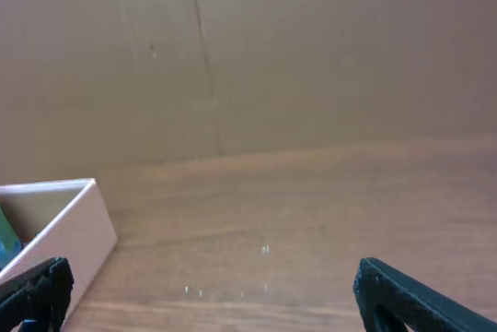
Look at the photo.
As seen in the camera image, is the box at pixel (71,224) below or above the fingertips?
In the camera image, the box at pixel (71,224) is above the fingertips.
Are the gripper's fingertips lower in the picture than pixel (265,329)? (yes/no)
No.
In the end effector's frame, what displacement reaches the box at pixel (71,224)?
It's 15.8 centimetres to the left, 13.1 centimetres down and 20.7 centimetres forward.
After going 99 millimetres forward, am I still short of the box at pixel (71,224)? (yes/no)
Yes
